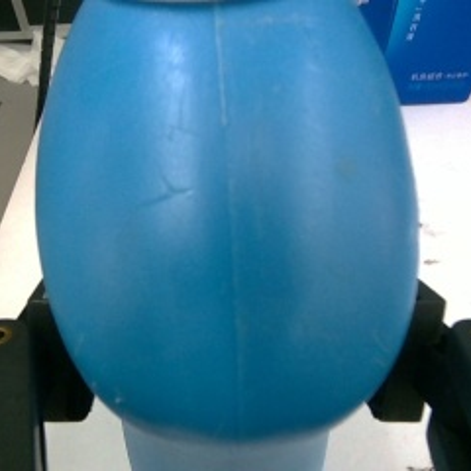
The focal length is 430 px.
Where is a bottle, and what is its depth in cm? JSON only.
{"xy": [222, 218], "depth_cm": 5.3}
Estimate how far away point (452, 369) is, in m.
0.069
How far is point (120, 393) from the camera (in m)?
0.062
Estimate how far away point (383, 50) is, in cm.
34.2
